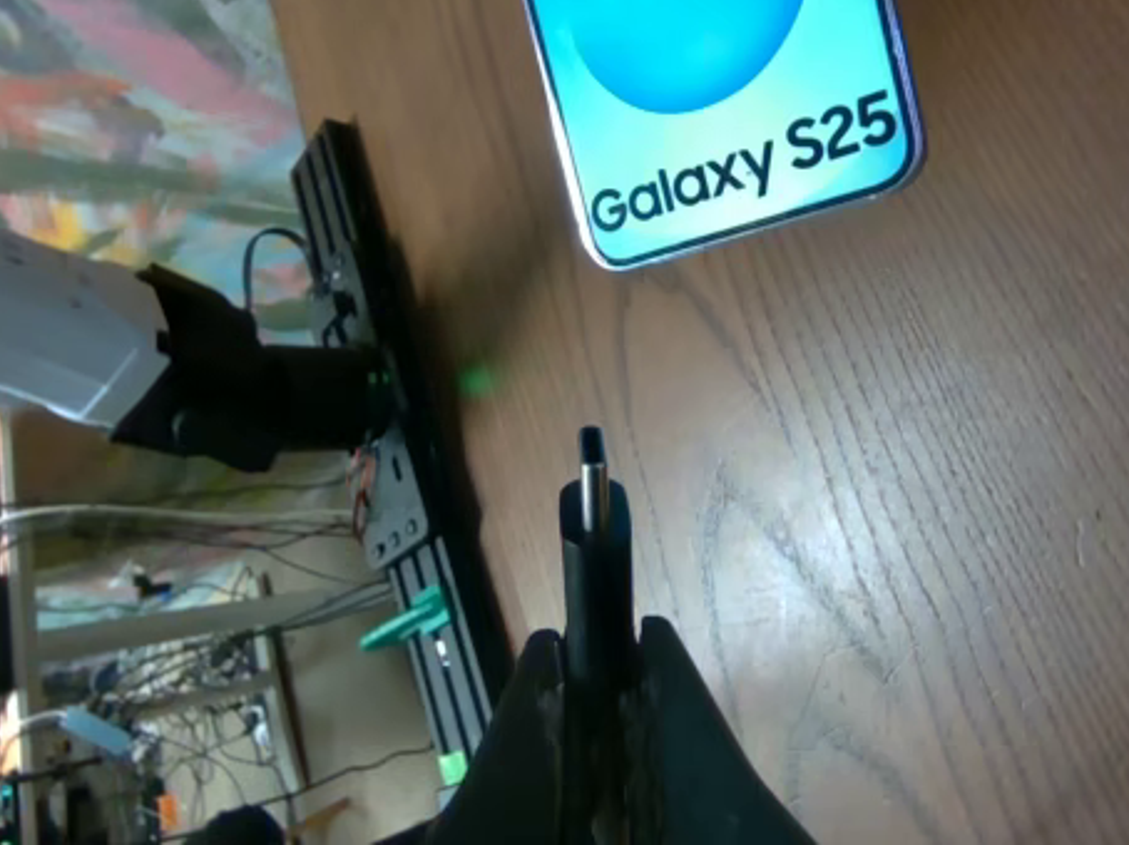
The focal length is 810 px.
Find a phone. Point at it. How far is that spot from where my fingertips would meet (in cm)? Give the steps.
Where the fingertips would meet: at (574, 689), depth ~ 9.5 cm
Phone: at (729, 90), depth ~ 15.0 cm
Forward = object depth - fingertip depth = 15.0 - 9.5 = 5.5 cm
Right of the fingertips ~ 2.9 cm
Down from the fingertips ~ -9.1 cm
Straight-line distance = sqrt(forward**2 + right**2 + down**2) = sqrt(5.5**2 + 2.9**2 + (-9.1)**2) = 11.0 cm
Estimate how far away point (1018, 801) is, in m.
0.255
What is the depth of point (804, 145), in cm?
14.5
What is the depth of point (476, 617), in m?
0.442
